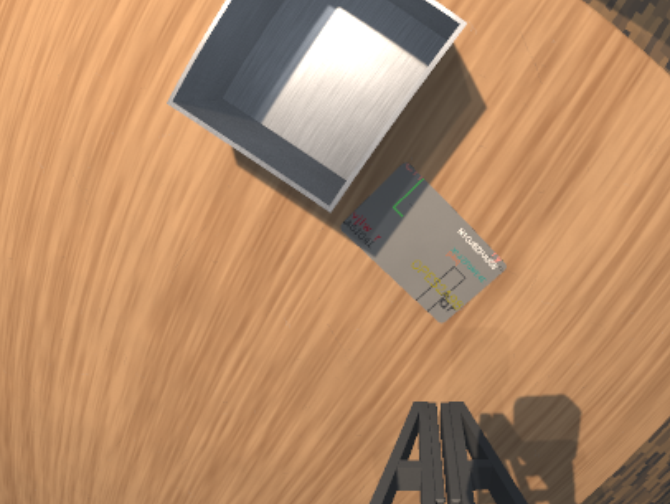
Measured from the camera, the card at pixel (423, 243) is 0.27 m away.
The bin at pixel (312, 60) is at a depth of 0.24 m.
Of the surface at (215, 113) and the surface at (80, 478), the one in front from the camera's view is the surface at (215, 113).
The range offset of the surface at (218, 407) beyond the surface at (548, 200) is 0.08 m.
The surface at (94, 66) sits 0.26 m from the camera.
